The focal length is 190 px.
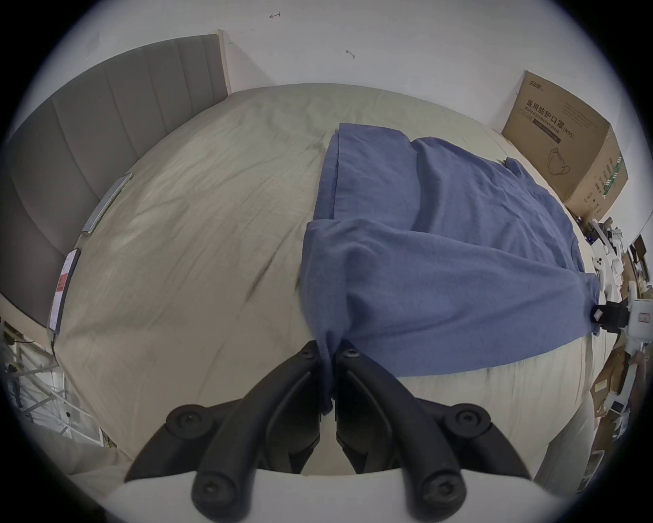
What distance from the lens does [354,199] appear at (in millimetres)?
193

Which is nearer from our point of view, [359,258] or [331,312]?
[331,312]

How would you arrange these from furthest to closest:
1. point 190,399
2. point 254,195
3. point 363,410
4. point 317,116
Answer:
1. point 317,116
2. point 254,195
3. point 190,399
4. point 363,410

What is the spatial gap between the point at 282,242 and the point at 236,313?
7.1 centimetres

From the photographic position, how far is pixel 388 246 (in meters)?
0.151

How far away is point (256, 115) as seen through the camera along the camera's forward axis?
1.171 ft

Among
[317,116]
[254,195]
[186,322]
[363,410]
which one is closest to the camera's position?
[363,410]

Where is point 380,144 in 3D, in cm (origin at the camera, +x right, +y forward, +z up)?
(8.2, 25.6, 18.1)

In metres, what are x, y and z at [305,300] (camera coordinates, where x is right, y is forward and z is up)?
(-0.015, 0.134, -0.027)

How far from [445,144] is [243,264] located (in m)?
0.366

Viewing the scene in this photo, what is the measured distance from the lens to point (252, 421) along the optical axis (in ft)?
0.145

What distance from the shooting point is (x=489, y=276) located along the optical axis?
0.145m

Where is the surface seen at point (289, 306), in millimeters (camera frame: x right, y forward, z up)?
(-27, 137, -32)

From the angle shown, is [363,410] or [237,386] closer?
[363,410]

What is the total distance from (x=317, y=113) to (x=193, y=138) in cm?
29.0

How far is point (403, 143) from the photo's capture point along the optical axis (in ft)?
0.859

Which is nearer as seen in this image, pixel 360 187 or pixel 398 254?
pixel 398 254

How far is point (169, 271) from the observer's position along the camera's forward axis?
5.74 inches

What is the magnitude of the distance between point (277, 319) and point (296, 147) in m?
0.246

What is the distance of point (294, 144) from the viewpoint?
260 millimetres

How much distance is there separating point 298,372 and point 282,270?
3.57 inches

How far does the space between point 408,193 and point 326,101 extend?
0.432m

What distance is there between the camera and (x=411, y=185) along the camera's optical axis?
0.216 meters
